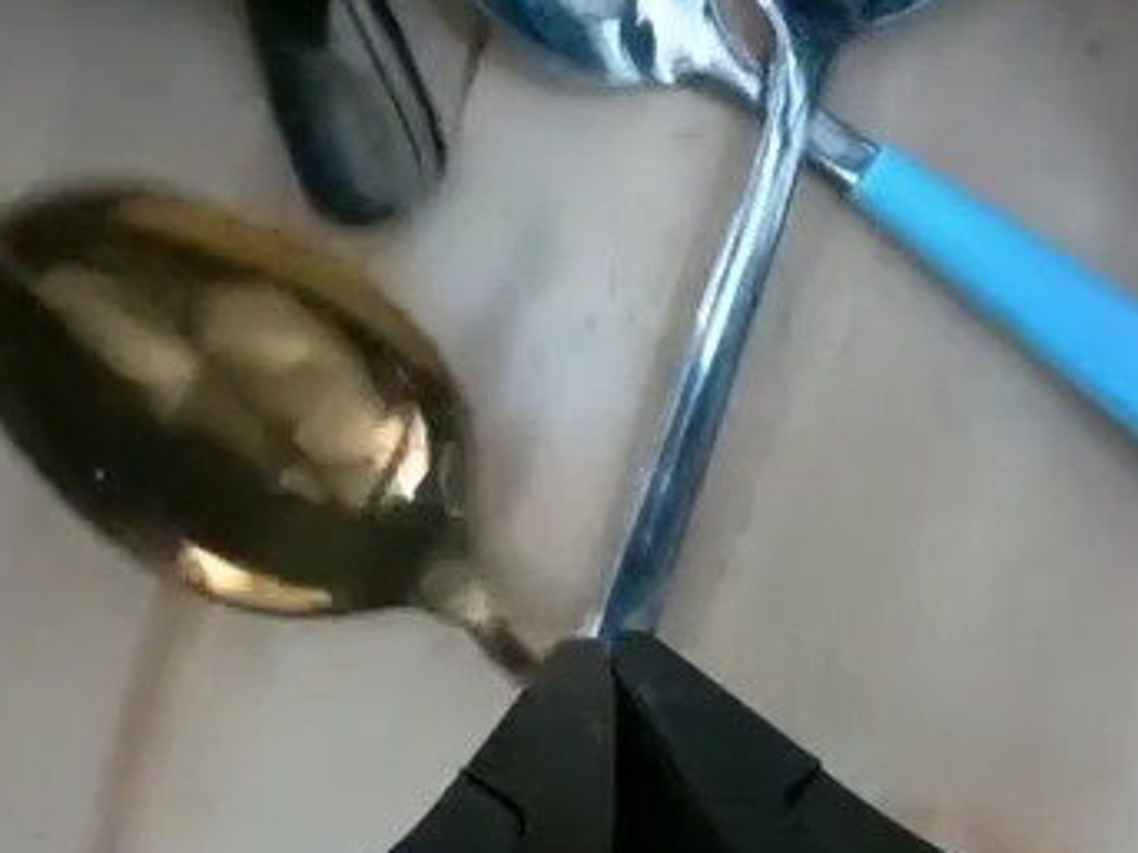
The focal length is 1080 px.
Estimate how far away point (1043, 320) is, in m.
0.141
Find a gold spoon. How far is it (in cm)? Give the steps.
Location: (220, 393)
Edges: (199, 589), (332, 256)
Span in the image = sqrt((332 - 199)^2 + (589 - 256)^2) = 359 px
Real span ≈ 4.1 cm
Depth = focal length * real span / span in the image = 1080 * 4.1 / 359 = 12.3 cm
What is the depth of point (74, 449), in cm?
11.6
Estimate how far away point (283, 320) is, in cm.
11.7
